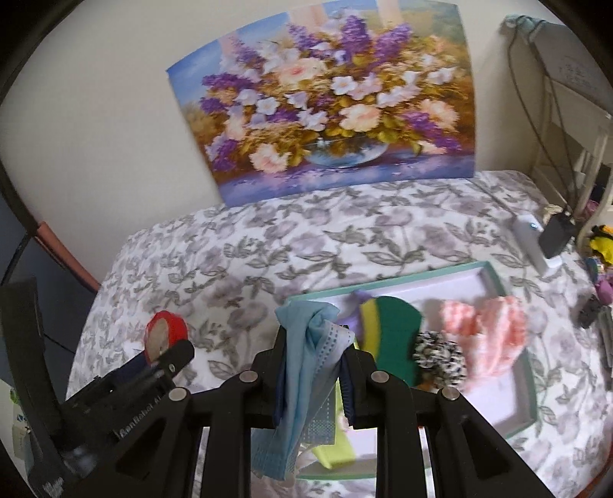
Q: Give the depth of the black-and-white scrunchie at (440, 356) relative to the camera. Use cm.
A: 18.9 centimeters, roughly.
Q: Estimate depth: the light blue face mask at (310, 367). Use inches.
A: Depth: 3.7 inches.
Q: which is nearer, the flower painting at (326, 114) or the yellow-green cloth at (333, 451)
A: It looks like the yellow-green cloth is nearer.
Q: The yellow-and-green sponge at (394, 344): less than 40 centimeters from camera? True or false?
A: true
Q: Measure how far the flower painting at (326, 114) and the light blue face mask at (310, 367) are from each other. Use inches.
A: About 17.2 inches.
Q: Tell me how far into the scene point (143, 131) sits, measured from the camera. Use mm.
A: Maybe 428 millimeters.
